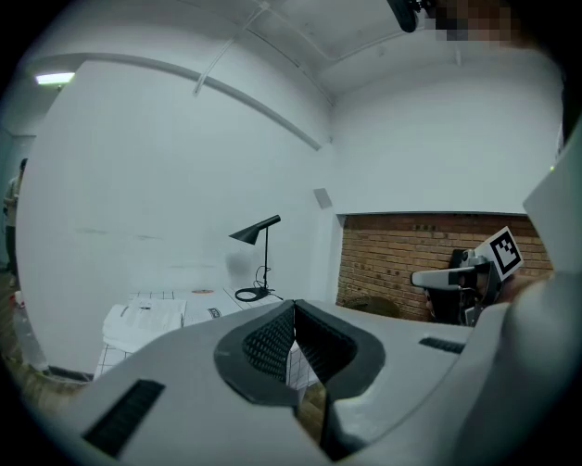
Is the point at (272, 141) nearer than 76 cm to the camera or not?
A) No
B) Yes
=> A) No
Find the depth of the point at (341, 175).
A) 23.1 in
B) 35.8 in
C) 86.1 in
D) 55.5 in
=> D) 55.5 in
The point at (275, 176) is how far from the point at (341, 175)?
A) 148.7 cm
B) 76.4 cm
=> B) 76.4 cm
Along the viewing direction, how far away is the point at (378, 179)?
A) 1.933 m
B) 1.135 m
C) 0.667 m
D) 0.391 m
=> B) 1.135 m
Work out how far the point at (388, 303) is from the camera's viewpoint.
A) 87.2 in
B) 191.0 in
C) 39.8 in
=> C) 39.8 in
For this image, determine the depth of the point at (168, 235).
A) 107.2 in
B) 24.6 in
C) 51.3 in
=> B) 24.6 in
